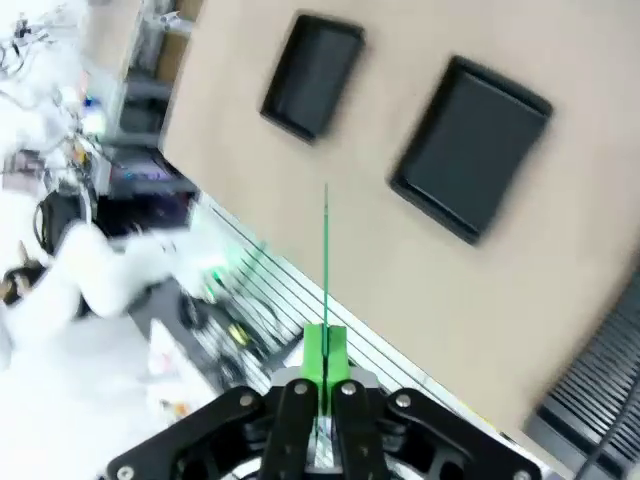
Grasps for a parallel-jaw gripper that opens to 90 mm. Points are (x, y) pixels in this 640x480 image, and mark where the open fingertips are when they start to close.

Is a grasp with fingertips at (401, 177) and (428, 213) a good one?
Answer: No

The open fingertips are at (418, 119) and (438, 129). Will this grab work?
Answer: Yes

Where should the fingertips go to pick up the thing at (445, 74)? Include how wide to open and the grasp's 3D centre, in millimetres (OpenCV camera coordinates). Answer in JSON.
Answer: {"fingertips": [[403, 142], [433, 150]], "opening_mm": 44, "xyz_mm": [124, -130, 430]}

